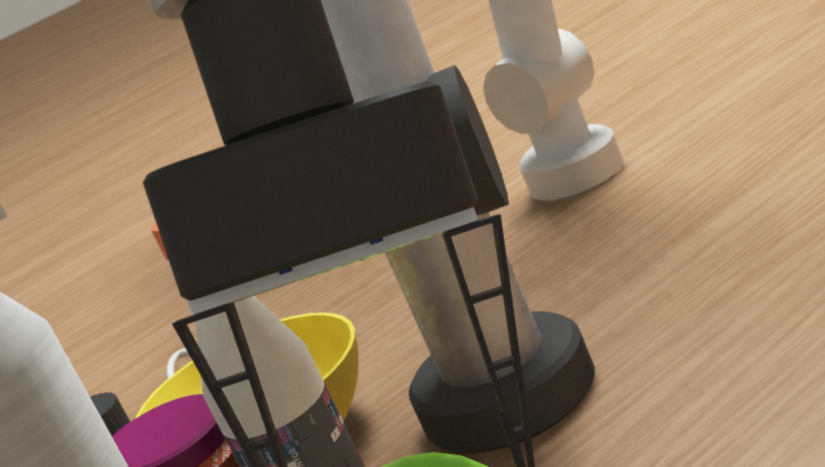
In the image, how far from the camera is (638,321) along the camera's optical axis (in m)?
0.892

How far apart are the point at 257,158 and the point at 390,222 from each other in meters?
0.052

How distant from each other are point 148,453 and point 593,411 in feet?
0.879

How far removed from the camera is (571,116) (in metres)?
1.145

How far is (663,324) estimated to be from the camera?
2.867 feet

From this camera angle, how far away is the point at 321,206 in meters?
0.468

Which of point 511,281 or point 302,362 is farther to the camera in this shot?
point 511,281

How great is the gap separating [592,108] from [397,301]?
1.232 ft

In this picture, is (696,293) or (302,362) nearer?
(302,362)

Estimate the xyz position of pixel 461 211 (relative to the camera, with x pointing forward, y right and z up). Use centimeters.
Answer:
(49.2, 1.8, 0.8)

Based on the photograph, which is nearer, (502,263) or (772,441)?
(502,263)

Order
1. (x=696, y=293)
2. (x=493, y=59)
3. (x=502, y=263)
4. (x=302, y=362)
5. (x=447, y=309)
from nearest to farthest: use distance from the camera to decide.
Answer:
(x=502, y=263) → (x=302, y=362) → (x=447, y=309) → (x=696, y=293) → (x=493, y=59)

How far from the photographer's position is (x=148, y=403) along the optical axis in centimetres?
93.8

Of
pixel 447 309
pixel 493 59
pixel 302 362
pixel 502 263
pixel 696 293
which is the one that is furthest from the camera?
pixel 493 59

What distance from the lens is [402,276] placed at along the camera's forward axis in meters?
0.810

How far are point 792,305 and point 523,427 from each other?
1.262 feet

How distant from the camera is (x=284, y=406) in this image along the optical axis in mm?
682

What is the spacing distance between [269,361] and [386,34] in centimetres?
21.5

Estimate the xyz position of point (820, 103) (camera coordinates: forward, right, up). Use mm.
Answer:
(1119, 343, 109)

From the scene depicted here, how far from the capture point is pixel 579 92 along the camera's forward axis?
1.154 meters

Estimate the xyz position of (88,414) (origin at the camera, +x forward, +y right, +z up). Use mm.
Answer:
(585, -142, -80)

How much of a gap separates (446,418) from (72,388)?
290 mm

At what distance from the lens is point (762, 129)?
3.668 feet
